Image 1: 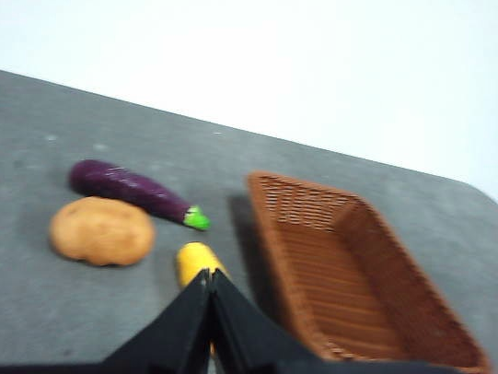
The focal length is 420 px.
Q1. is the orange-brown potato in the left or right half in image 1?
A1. left

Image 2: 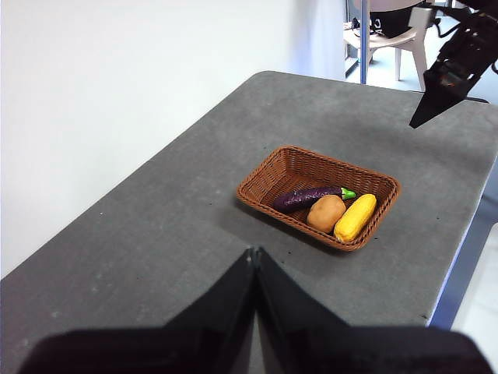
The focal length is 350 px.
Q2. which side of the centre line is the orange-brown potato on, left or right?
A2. right

